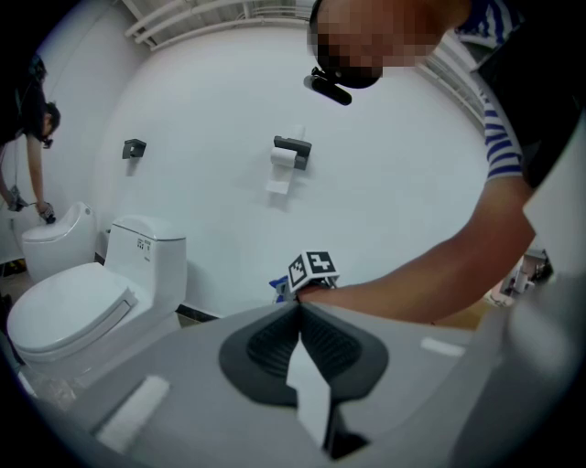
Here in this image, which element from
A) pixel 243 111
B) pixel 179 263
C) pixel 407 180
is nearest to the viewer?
pixel 179 263

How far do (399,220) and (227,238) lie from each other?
0.986 metres

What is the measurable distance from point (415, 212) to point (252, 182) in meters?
0.992

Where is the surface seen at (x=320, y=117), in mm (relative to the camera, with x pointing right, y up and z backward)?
(138, 640, -625)

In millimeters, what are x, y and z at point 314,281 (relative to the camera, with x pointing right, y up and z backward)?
(36, -93, -254)

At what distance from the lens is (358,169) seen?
2.198ft

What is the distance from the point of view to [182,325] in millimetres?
624

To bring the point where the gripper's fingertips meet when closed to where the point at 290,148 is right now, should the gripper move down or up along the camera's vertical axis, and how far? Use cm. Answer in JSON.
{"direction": "up", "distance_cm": 45.1}

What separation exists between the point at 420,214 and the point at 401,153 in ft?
1.361

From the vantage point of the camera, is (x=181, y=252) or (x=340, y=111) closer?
(x=181, y=252)

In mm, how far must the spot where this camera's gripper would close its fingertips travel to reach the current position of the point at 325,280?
161

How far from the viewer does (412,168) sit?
68.2cm

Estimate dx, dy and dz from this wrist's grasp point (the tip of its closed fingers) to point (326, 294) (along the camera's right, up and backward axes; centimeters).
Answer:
(4.5, -5.6, -11.7)

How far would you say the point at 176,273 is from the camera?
0.451 metres

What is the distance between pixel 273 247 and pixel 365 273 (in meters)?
0.550

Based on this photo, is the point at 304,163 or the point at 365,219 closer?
the point at 304,163

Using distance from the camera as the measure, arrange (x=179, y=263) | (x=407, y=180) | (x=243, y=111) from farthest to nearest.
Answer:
(x=407, y=180), (x=243, y=111), (x=179, y=263)

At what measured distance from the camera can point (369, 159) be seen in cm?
66.5

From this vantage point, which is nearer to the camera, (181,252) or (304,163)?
(181,252)

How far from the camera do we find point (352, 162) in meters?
0.664

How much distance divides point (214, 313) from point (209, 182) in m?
0.781

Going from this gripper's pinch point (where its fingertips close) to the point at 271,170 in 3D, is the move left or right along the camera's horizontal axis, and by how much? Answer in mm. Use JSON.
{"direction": "left", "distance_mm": 123}

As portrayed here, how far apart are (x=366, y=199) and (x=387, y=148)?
36.7 centimetres

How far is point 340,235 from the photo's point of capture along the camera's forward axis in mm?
705

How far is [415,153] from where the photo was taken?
0.669m

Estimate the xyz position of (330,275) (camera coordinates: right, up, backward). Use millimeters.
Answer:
(65, -79, -244)

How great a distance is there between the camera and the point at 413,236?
0.734 meters
